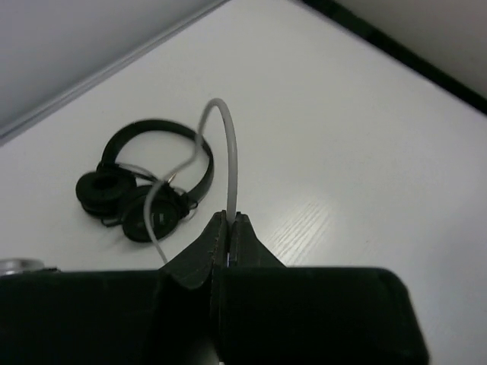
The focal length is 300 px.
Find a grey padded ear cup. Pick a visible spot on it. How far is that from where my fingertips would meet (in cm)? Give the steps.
Where the fingertips would meet: at (232, 220), depth ≈ 14.9 cm
Grey padded ear cup: at (100, 189), depth ≈ 35.1 cm
Forward = object depth - fingertip depth = 35.1 - 14.9 = 20.2 cm
Right of the fingertips ≈ -16.6 cm
Down from the fingertips ≈ -1.0 cm
Distance = sqrt(forward^2 + right^2 + down^2) = sqrt(20.2^2 + (-16.6)^2 + (-1.0)^2) = 26.2 cm
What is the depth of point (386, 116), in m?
0.48
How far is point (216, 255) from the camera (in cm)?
9.1
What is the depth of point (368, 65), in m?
0.53
